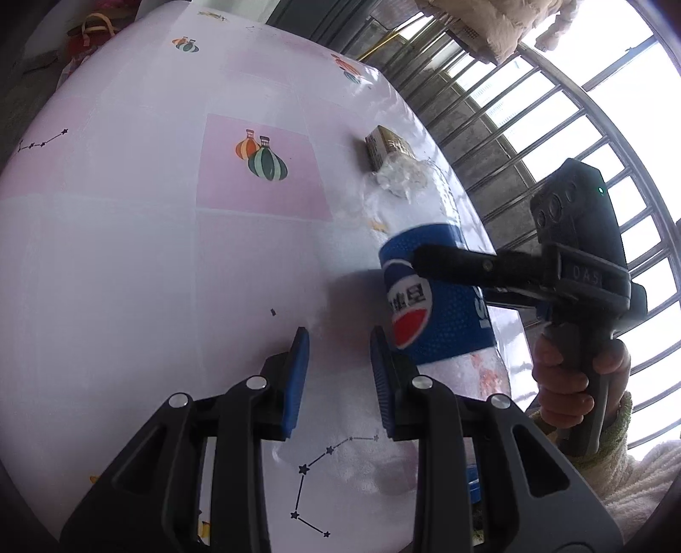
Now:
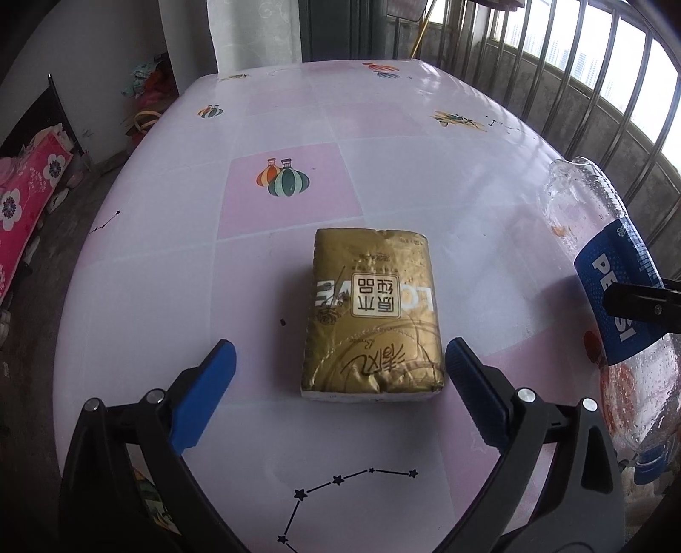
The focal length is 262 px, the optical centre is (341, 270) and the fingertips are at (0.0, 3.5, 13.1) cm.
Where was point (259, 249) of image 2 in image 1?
[242, 231]
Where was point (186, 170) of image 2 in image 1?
[155, 105]
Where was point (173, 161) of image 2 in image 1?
[139, 88]
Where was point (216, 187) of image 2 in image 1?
[191, 141]
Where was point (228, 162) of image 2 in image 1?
[205, 115]
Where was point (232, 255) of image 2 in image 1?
[215, 229]
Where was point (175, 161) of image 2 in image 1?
[143, 88]
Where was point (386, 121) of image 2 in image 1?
[350, 128]
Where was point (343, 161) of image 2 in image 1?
[316, 160]
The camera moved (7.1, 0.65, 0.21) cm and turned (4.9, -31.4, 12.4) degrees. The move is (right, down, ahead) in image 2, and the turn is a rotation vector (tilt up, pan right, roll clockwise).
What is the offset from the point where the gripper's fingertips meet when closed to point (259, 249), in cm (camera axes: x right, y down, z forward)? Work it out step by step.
Same point in image 1: (242, 231)
Lens distortion: small
Corrected for the turn = (242, 231) rotated by (-4.9, 31.4, -12.4) degrees = (386, 261)
Disparity in x = 386 - 259 = 127 px
Pixels from centre = 386 - 341 = 45 px
Depth = (focal length * move right - pixels from centre * move ahead) / disparity = (262 * 7.1 - 45 * 0.21) / 127 = (1860.2 - 9.45) / 127 = 1850.75 / 127 = 14.6 cm
Right of the camera ~ -4.8 cm
Down from the camera ~ -1.3 cm
Offset = (right, down, depth) - fingertips = (-4.8, -1.3, 14.6) - (0.0, 3.5, 13.1) = (-4.8, -4.8, 1.5) cm
Between the fingers? no
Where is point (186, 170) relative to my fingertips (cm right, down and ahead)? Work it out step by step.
Same point in image 1: (155, 105)
Lens distortion: too large to triangulate
Depth by eye ~ 19.6 cm
Right of the camera ~ -14.3 cm
Down from the camera ~ -9.2 cm
Offset = (right, down, depth) - fingertips = (-14.3, -9.2, 19.6) - (0.0, 3.5, 13.1) = (-14.3, -12.7, 6.5) cm
Between the fingers? no
